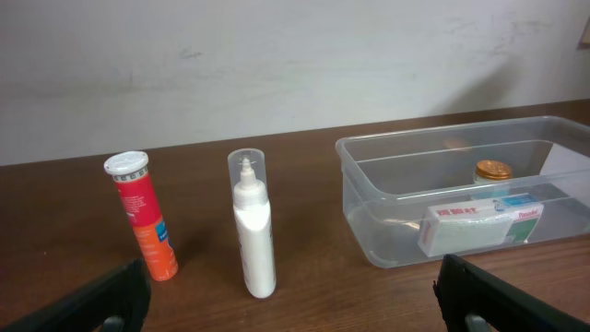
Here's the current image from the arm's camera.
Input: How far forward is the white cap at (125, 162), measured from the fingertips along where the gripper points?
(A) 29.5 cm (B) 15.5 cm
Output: (B)
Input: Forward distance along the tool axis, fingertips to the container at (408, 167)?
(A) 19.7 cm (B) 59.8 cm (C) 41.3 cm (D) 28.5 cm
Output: (D)
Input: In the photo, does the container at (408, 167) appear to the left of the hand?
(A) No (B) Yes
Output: (A)
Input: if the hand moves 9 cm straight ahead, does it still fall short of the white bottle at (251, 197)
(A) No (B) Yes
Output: (B)
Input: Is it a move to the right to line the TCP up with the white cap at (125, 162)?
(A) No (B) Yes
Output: (A)
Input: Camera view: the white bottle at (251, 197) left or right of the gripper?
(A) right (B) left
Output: (B)
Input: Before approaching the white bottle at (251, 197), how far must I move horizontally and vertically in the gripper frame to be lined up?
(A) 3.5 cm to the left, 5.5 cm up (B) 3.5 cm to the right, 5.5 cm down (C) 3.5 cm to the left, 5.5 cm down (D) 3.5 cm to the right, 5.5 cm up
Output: (C)
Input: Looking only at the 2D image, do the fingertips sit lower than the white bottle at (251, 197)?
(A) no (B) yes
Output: (B)
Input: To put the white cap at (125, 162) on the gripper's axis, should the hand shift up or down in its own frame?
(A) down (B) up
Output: (A)
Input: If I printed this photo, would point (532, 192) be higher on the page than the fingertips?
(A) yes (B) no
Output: (A)
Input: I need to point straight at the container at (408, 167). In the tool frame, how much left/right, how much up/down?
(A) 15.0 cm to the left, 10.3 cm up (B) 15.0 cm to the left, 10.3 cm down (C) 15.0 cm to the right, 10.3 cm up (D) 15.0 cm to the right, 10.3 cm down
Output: (D)
